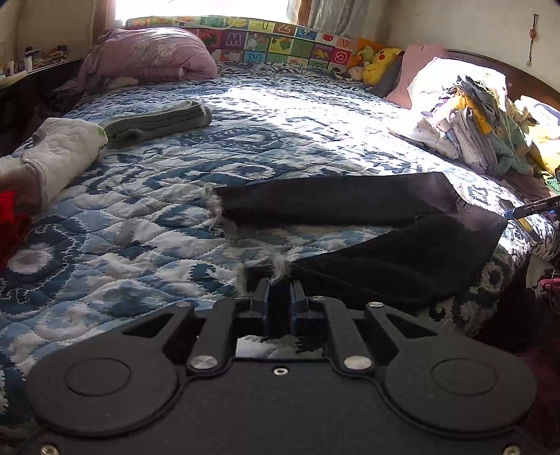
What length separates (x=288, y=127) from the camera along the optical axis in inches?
23.88

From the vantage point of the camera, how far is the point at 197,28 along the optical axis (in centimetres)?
132.6

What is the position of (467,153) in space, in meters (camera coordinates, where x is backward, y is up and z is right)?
(-0.697, 0.245, 0.634)

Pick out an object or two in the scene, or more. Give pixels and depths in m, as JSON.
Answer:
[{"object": "rolled white cloth", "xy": [67, 154], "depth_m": 0.273}, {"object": "alphabet mat", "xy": [266, 39], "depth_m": 1.537}]

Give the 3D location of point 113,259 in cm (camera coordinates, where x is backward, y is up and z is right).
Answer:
(-21.3, -3.3, -16.2)

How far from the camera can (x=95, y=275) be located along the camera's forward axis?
0.192 metres

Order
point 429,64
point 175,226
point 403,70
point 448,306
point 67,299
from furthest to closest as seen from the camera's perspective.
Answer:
1. point 403,70
2. point 429,64
3. point 175,226
4. point 448,306
5. point 67,299

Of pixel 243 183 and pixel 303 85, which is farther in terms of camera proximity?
pixel 303 85

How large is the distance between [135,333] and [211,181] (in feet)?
0.977

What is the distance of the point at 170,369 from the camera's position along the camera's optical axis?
53 mm

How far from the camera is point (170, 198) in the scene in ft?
1.006

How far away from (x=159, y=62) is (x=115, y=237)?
1.149 metres

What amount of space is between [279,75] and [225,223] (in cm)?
161.7

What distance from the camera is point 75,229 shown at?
228 millimetres

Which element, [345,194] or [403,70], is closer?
[345,194]

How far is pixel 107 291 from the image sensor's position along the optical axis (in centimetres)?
18.3

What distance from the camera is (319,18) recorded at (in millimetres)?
1498

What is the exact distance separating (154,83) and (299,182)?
45.31 inches
